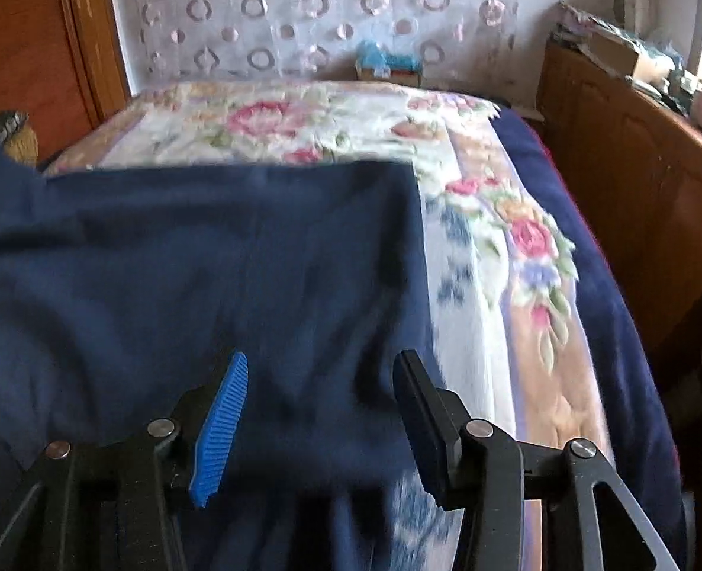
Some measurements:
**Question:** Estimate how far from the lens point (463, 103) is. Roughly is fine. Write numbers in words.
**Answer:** one hundred nineteen centimetres

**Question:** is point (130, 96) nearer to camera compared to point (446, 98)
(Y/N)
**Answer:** N

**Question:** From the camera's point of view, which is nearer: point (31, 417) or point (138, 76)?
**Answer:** point (31, 417)

